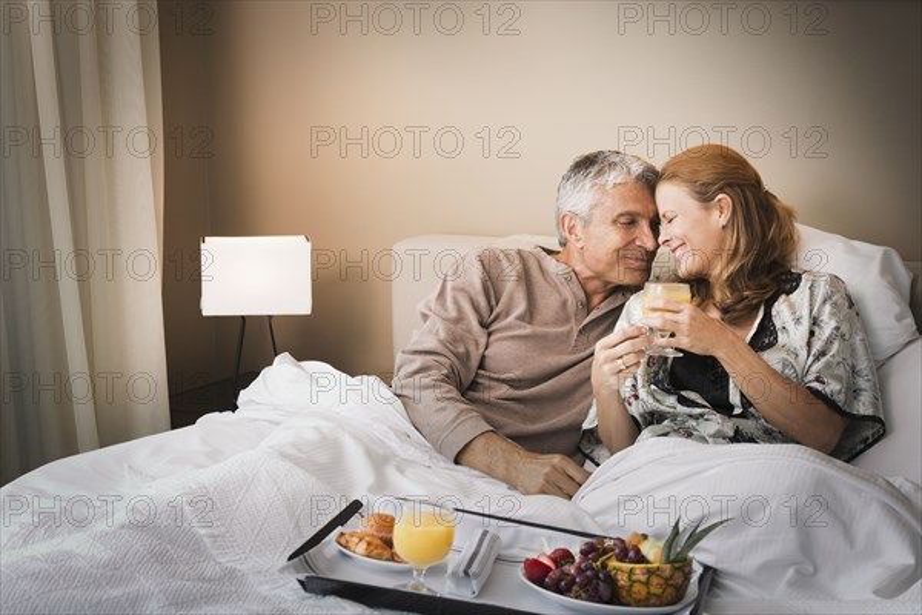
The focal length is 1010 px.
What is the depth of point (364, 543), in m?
1.55
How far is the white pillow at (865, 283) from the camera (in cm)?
232.4
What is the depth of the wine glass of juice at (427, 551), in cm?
145.2
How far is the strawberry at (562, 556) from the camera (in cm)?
147.6
